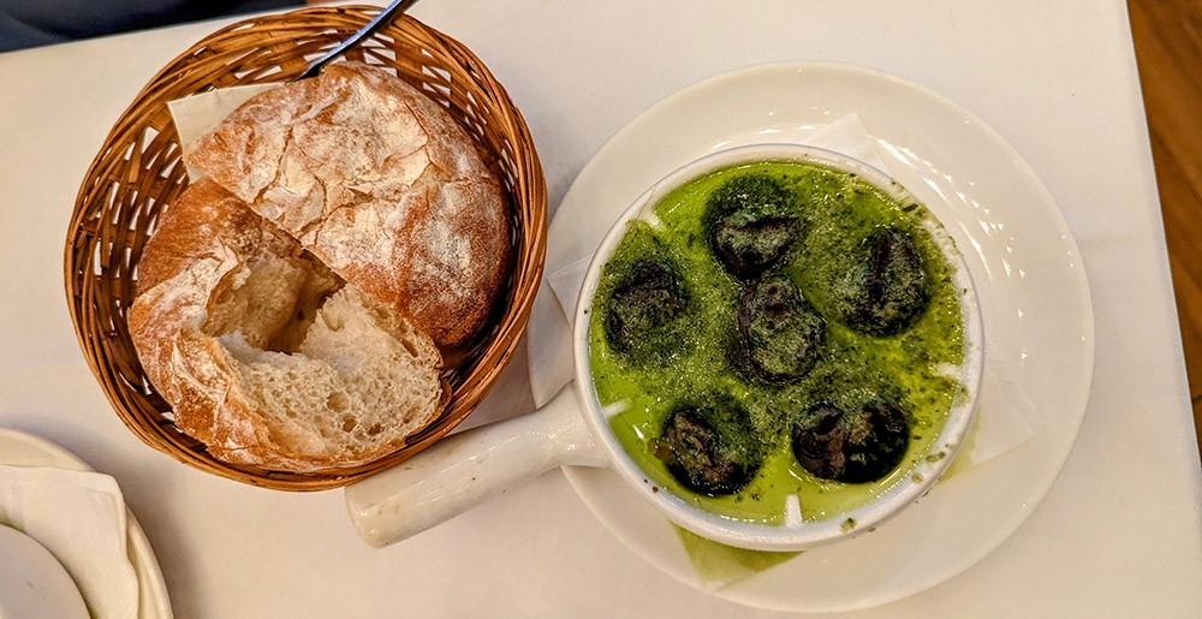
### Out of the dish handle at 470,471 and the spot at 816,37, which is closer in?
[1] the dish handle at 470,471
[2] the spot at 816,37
1

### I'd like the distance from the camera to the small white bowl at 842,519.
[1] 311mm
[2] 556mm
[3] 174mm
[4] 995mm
1

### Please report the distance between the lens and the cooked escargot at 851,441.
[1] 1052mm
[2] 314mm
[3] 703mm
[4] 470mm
2

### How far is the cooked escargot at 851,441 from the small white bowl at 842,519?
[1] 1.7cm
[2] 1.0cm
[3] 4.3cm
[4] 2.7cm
4

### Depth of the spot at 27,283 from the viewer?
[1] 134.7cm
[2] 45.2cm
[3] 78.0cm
2

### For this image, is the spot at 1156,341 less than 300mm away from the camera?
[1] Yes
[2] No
2

